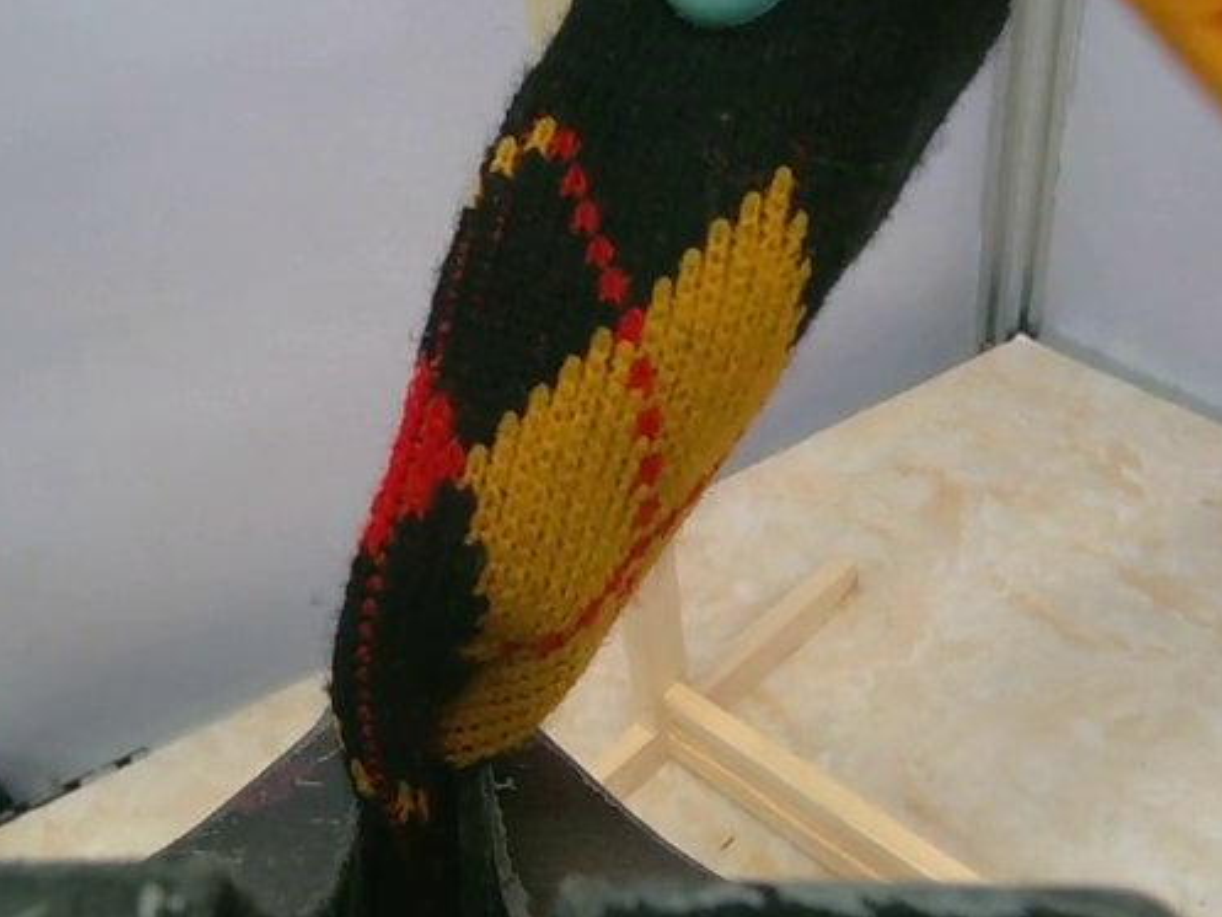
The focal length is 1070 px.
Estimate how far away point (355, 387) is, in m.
0.582
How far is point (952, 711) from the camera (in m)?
0.485
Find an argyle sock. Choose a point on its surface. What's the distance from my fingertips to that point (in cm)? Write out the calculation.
Where the fingertips would meet: at (436, 661), depth ≈ 14.9 cm
Argyle sock: at (699, 161), depth ≈ 7.0 cm
Forward = object depth - fingertip depth = 7.0 - 14.9 = -7.9 cm
Right of the fingertips ≈ 1.9 cm
Down from the fingertips ≈ -4.4 cm
Total distance = √(forward² + right² + down²) = √((-7.9)² + 1.9² + (-4.4)²) = 9.2 cm
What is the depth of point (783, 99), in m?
0.069
